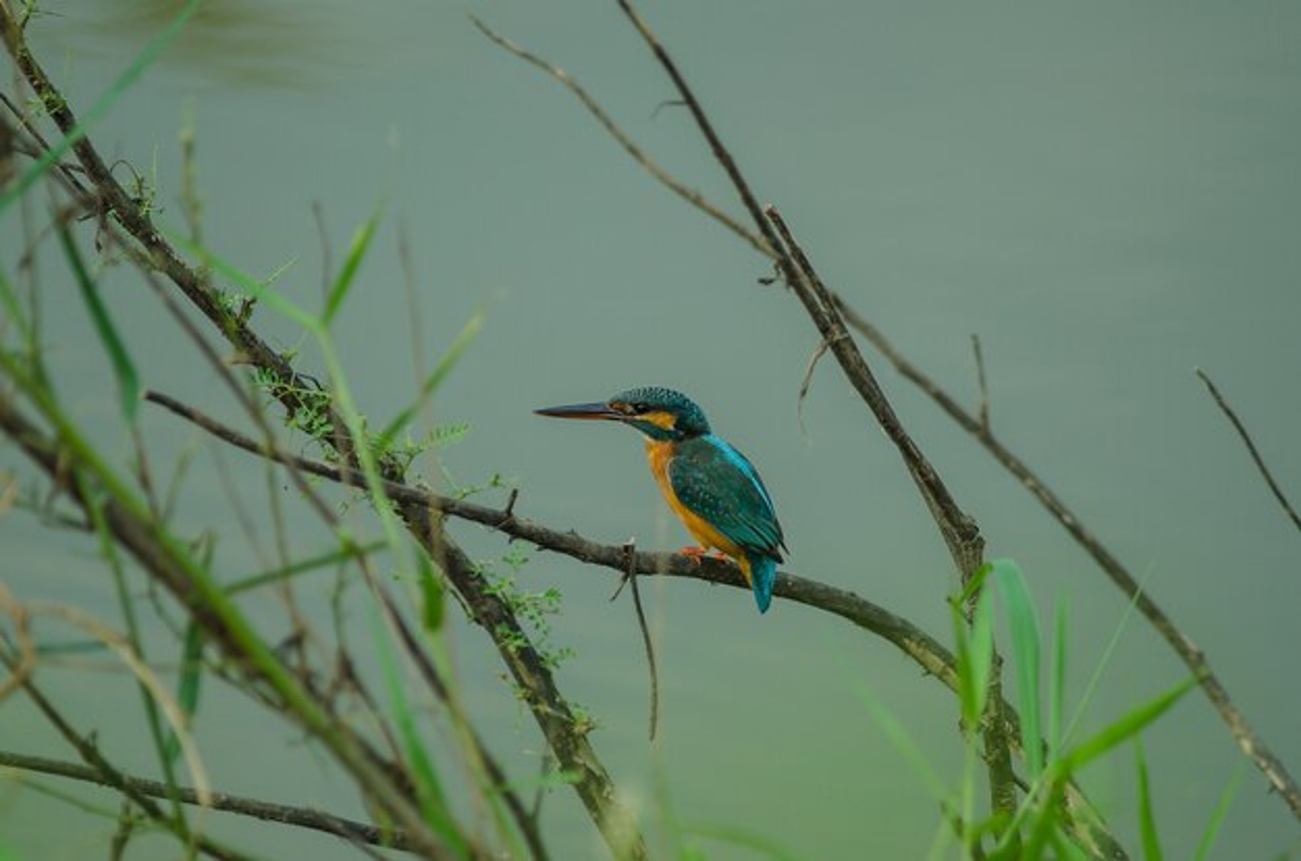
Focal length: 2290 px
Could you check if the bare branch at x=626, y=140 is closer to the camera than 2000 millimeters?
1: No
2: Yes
2
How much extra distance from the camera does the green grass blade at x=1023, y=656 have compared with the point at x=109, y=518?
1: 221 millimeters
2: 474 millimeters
1
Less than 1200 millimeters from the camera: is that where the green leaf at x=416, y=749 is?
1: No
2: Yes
2
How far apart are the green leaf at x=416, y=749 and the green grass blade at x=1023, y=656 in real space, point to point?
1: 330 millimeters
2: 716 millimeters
1
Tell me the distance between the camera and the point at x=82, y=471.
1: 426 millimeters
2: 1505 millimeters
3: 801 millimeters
3
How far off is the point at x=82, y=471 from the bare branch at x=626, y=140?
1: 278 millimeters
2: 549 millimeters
1
